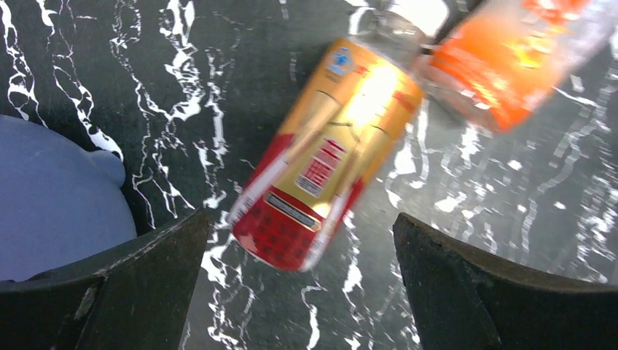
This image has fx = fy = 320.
> gripper needs to line up with the white bottle cap near (421, 14) — move left or right?
right
> If the gripper moves 20 cm forward, will its fingertips overshoot the white bottle cap near (421, 14)? Yes or no?
Yes
> Would the plastic bottle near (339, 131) need to move right or left in this photo to end up aligned with the gripper?
left
> Will moving the gripper forward by 9 cm overshoot the plastic bottle at the fingertips? Yes or no?
Yes
> In the wrist camera image, which vertical direction is the white bottle cap near (421, 14) from the plastic bottle? Reply with down or up.
up
